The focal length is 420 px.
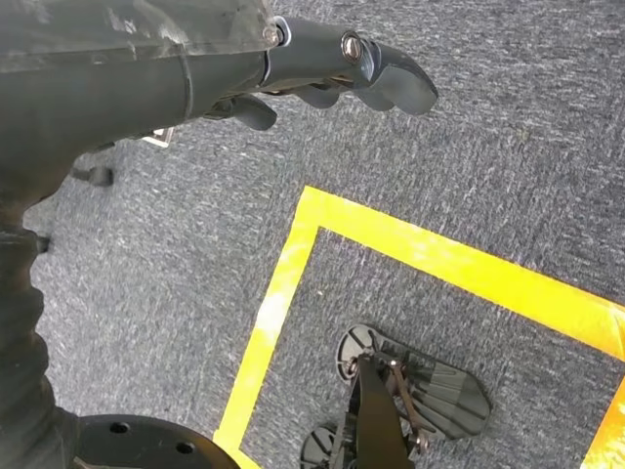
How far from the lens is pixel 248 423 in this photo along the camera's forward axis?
0.80 metres

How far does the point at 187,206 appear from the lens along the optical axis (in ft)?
3.12

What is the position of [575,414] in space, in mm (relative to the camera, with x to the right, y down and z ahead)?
(323, 222, 497)

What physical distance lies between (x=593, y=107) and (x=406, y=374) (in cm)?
43.7

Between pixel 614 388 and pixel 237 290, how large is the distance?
0.63 meters

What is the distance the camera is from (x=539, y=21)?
574 millimetres

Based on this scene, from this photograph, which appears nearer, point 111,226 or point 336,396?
point 336,396

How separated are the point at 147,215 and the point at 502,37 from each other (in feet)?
2.73

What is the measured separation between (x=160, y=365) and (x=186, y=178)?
0.43 m

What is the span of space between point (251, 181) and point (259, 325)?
285mm

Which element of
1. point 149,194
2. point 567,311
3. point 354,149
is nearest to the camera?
point 567,311

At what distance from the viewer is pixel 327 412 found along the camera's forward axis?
702 millimetres

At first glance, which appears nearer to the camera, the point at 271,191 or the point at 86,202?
the point at 271,191

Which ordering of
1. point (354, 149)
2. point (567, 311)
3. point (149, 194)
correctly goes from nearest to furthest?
point (567, 311) → point (354, 149) → point (149, 194)

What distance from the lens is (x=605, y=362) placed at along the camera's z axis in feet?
1.60

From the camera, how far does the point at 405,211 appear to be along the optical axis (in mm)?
651

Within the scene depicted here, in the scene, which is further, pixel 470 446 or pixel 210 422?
pixel 210 422

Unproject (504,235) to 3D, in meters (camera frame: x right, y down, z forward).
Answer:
(0.264, 0.002, 0.567)

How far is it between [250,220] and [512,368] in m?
0.53

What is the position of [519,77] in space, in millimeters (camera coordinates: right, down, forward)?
(292, -221, 580)

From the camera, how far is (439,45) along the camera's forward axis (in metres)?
0.65

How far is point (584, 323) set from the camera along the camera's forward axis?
503mm

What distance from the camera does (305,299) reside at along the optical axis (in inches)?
29.45
